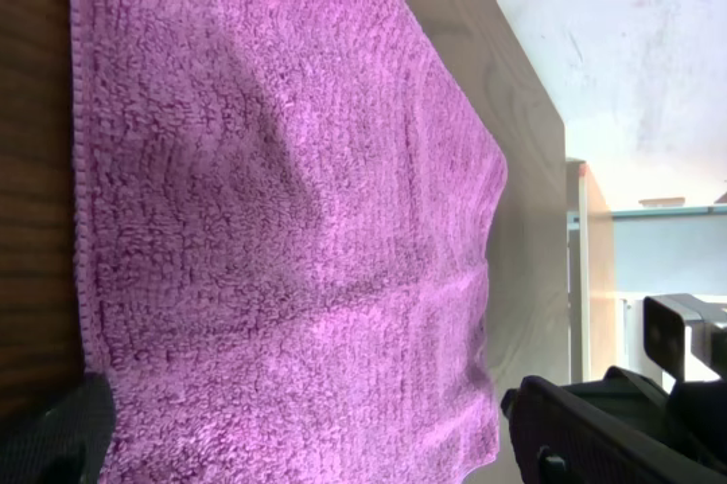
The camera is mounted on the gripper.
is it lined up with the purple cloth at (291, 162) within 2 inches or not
yes
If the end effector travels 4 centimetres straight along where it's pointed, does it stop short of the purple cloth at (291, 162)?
yes
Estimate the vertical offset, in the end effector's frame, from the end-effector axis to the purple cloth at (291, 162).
up: 1.2 inches
